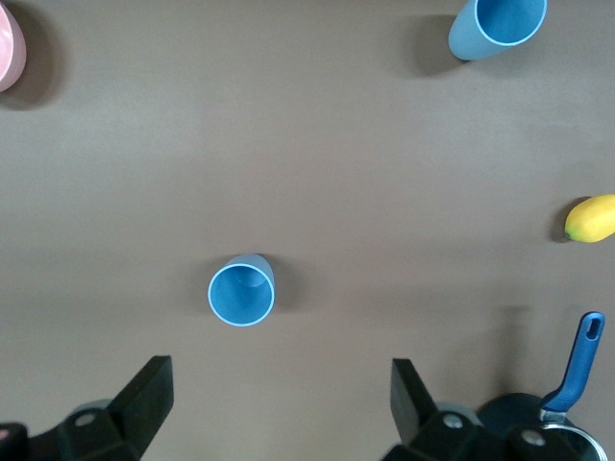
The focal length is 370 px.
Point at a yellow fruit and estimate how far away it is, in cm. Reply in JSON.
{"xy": [590, 221], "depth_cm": 50.0}
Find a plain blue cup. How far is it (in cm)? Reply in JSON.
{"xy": [242, 288], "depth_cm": 53.0}
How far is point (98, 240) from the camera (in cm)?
53.5
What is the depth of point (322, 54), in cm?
49.6
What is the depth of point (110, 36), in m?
0.485
